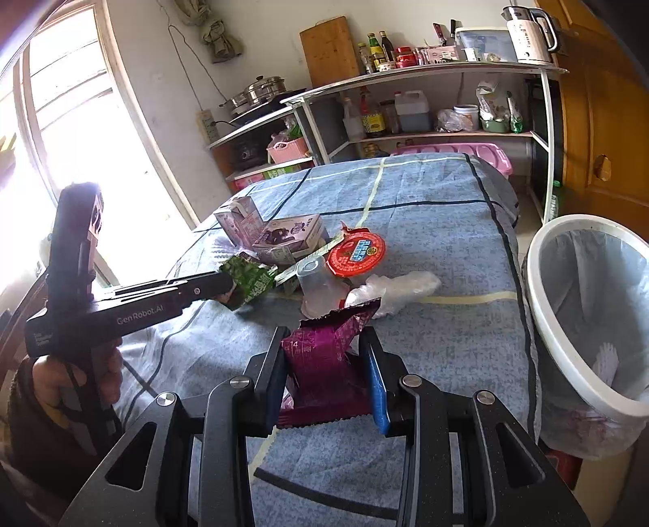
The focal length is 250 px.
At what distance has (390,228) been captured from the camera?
0.869ft

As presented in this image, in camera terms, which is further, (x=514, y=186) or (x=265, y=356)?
(x=514, y=186)

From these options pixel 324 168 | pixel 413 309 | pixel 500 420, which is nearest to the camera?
pixel 500 420

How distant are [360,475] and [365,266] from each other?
0.137 meters

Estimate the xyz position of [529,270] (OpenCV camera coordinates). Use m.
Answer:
(0.174, -0.002, 0.157)

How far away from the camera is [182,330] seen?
253 mm

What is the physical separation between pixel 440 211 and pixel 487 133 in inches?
39.92

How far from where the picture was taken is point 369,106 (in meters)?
1.039

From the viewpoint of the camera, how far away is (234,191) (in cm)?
151.1

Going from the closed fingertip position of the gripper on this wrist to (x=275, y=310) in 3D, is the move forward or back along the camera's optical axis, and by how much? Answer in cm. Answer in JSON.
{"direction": "forward", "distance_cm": 10.2}

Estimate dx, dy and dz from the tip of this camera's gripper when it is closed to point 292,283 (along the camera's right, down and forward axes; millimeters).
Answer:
(-31, -26, 116)

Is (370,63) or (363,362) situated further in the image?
(370,63)

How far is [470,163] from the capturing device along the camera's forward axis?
1.091ft

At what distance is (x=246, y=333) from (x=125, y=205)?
1.592 metres

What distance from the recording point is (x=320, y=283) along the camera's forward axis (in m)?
0.194

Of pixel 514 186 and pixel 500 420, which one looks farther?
pixel 514 186

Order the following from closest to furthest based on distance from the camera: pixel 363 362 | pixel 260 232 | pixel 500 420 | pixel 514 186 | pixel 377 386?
pixel 500 420 → pixel 377 386 → pixel 363 362 → pixel 260 232 → pixel 514 186

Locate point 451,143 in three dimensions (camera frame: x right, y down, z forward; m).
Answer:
(0.627, -0.634, 0.985)

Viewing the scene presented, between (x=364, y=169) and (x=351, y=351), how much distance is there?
0.404 metres

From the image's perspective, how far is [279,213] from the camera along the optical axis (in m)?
0.410

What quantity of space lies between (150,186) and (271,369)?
163.3 cm

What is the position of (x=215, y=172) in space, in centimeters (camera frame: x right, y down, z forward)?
(-67.4, -63.4, 137.9)

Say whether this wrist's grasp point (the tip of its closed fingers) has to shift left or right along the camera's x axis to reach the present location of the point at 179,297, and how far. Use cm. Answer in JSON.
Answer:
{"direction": "left", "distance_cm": 8.7}

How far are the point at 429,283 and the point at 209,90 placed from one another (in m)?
1.742

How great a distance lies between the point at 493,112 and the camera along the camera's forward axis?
0.739 metres

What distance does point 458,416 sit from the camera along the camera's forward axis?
63mm

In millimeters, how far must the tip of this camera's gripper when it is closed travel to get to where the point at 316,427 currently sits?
60
